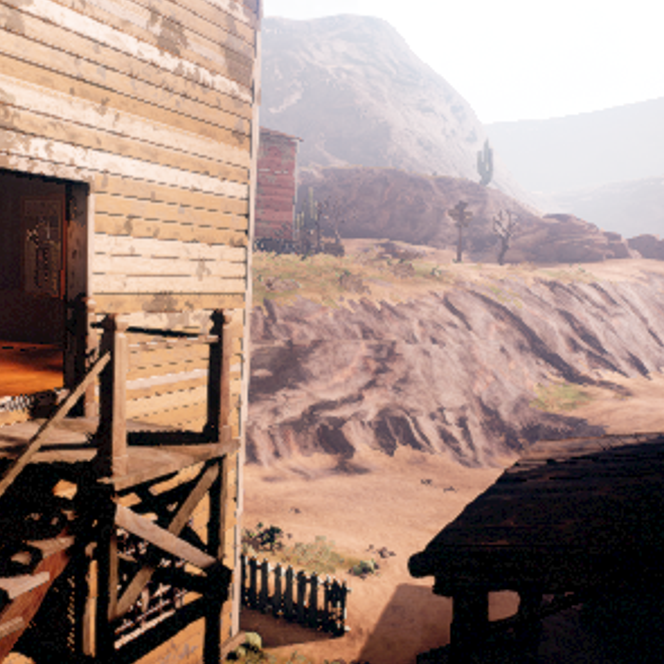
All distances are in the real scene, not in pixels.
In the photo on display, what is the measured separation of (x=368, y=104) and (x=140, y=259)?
69894 mm

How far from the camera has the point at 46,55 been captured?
6.66 metres

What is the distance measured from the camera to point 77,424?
22.1 feet

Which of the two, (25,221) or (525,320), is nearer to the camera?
(25,221)

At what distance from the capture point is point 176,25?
8302mm

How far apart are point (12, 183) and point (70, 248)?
5786 mm

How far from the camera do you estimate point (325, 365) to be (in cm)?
2628

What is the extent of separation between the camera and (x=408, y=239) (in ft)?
190

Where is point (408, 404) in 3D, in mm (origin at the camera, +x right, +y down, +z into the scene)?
(2762, 2668, 26824)

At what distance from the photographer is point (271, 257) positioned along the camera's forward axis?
114 ft

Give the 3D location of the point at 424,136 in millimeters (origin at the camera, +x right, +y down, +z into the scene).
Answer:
(9442, -20422, 76036)

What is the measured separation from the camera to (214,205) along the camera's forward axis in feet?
30.3

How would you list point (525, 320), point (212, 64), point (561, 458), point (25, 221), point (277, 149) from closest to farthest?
point (212, 64)
point (561, 458)
point (25, 221)
point (525, 320)
point (277, 149)

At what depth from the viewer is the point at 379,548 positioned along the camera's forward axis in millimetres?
16842

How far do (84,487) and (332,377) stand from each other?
21092 millimetres

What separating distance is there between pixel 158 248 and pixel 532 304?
27.6m

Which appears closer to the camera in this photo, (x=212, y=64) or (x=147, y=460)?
(x=147, y=460)

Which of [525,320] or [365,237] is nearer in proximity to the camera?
[525,320]

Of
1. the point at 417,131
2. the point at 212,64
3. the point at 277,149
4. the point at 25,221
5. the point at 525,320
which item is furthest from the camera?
the point at 417,131

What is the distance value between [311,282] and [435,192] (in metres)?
31.7

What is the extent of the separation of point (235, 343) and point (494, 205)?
5466 centimetres

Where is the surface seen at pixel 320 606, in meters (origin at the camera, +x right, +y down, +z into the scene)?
(-0.25, 5.26, 13.78)

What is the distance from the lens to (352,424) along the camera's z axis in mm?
25530
